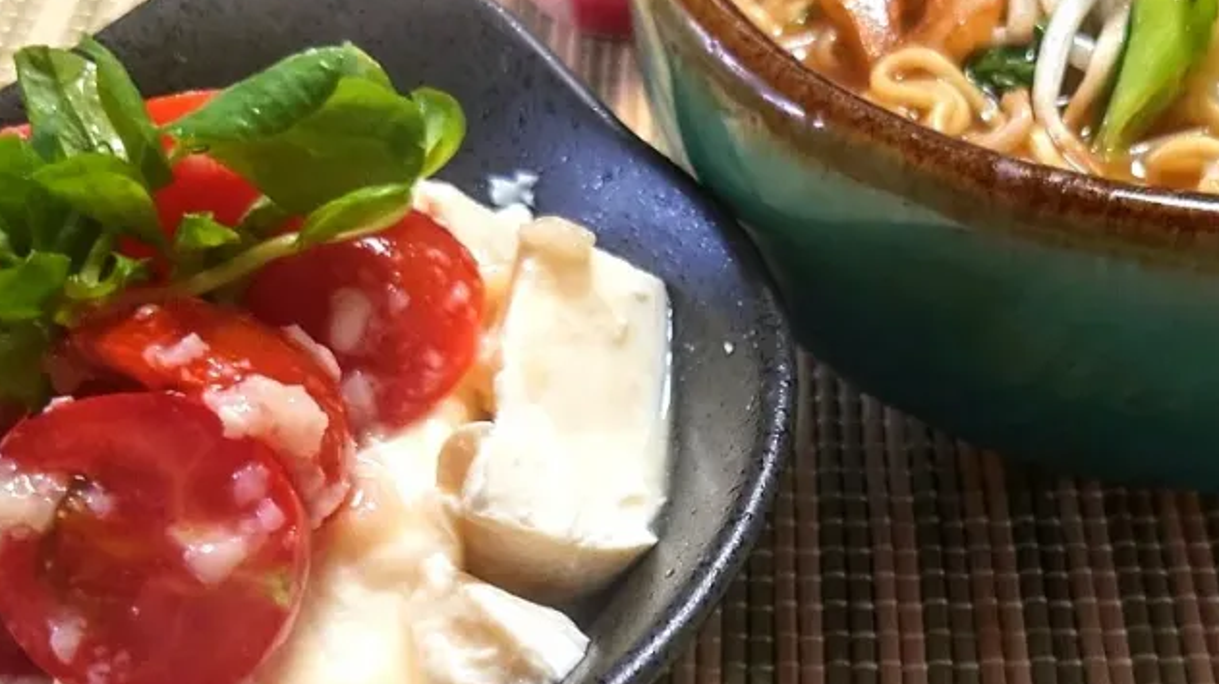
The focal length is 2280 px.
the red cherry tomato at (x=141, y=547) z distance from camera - 212 mm
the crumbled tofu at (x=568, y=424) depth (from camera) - 240 mm
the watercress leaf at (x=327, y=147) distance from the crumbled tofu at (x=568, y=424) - 38 mm
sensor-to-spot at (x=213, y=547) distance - 211 mm
